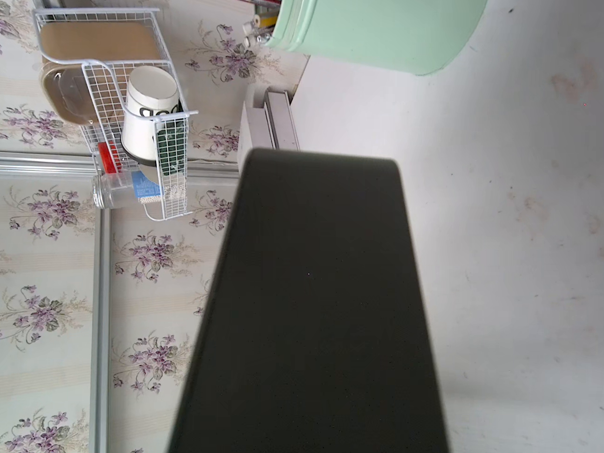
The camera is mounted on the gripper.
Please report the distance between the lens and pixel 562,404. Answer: 19.8 centimetres
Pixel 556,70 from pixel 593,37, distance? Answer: 2.1 centimetres
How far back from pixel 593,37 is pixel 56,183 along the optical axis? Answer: 53.9 centimetres
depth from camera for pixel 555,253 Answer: 20.4 centimetres
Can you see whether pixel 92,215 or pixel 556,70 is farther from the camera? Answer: pixel 92,215
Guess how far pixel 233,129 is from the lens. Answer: 76.5 centimetres
